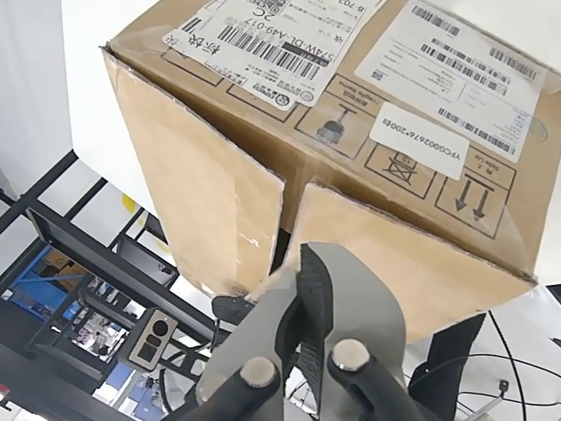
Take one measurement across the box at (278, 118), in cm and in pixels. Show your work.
Physical span ≈ 23.9 cm
Edge pixels: (111, 80), (554, 183)
Apparent span = √((554 − 111)² + (183 − 80)²) = 455 px
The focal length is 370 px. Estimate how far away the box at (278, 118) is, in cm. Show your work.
Distance = focal length × physical span / apparent span = 370 × 23.9 / 455 = 19.4 cm
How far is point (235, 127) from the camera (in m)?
0.174
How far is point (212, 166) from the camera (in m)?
0.202
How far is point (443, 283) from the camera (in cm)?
19.6
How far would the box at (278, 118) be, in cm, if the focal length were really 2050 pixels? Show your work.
Distance = focal length × physical span / apparent span = 2050 × 23.9 / 455 = 107.7 cm
